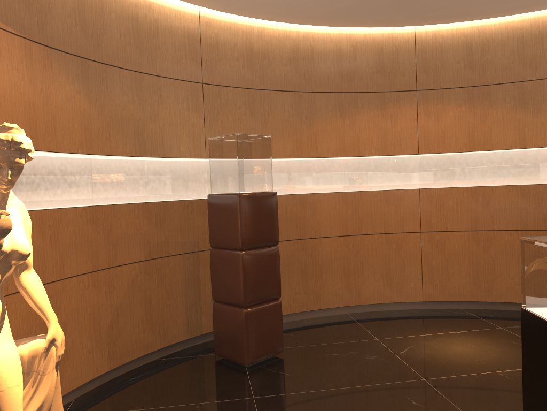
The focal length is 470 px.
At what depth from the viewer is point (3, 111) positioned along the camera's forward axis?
9.73 feet

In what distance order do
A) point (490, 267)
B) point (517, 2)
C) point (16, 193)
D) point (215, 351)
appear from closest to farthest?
1. point (16, 193)
2. point (215, 351)
3. point (517, 2)
4. point (490, 267)

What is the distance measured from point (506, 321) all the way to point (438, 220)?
1.30 m

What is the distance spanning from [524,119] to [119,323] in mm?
4725

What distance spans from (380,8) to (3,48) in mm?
3502

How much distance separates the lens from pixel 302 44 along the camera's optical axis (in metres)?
5.34

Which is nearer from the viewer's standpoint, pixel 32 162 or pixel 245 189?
pixel 32 162

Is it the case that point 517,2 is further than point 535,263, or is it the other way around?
point 517,2

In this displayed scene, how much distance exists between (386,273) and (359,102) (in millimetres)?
2042

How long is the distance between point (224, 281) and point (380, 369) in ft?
4.90

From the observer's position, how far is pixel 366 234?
560cm

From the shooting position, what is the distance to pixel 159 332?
14.2 feet

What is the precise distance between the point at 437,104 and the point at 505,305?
2.46 meters

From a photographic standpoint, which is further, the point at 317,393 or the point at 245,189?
the point at 245,189

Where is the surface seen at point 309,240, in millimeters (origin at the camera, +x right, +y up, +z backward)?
(406, -400, -5419)

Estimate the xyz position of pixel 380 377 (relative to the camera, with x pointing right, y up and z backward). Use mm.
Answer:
(847, -1360, -3763)

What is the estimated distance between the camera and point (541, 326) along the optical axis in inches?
90.6

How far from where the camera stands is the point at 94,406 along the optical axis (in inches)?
135

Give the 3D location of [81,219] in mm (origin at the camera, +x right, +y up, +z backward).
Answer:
(-1468, -108, -3620)

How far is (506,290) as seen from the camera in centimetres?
545

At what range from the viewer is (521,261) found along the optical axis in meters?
2.49

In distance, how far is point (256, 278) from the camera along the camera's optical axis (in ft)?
13.3

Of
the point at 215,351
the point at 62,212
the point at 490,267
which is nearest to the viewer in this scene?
the point at 62,212
